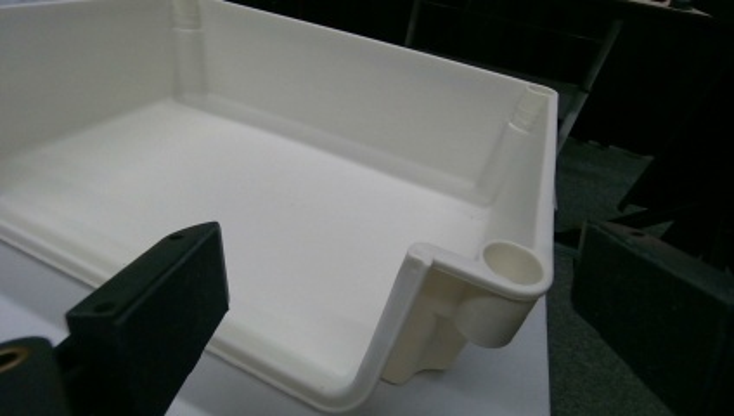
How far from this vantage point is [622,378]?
0.985 metres

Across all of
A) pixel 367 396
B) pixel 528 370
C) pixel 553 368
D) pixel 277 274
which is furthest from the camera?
pixel 553 368

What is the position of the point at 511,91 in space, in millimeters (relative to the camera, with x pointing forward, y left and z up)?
(239, -93, 75)

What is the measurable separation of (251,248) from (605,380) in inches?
44.05

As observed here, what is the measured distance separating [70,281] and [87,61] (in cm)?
16.3

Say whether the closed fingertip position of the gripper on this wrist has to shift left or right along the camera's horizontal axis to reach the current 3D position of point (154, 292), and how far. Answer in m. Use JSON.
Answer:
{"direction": "left", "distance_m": 0.045}

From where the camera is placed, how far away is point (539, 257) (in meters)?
0.100

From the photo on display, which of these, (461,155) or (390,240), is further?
(461,155)

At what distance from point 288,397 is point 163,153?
193 mm

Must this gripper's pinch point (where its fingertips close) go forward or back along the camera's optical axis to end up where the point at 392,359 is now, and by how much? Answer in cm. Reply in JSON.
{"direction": "forward", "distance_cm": 2.5}

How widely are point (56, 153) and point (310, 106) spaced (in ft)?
0.566

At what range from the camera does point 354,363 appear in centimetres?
15.6

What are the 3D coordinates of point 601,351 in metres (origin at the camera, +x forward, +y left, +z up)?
(1.042, -0.660, -0.396)

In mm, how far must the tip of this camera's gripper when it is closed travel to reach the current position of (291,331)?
80

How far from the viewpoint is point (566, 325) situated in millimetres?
1096

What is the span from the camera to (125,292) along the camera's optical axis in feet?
0.202

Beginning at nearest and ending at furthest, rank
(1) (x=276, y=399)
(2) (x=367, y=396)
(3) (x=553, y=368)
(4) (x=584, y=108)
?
(2) (x=367, y=396) < (1) (x=276, y=399) < (3) (x=553, y=368) < (4) (x=584, y=108)

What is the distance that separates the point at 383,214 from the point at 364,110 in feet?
0.301

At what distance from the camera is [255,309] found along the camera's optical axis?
17.1cm

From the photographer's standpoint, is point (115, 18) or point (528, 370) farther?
point (115, 18)

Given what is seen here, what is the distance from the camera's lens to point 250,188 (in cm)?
24.0

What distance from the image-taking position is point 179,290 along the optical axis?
0.235 ft

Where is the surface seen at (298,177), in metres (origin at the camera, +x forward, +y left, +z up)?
(0.257, 0.046, 0.021)

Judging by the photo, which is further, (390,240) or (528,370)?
(390,240)

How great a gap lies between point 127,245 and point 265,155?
4.47 inches

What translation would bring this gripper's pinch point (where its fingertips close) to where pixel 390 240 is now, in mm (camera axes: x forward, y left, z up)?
(108, -6, -10)

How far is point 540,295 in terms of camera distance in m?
0.092
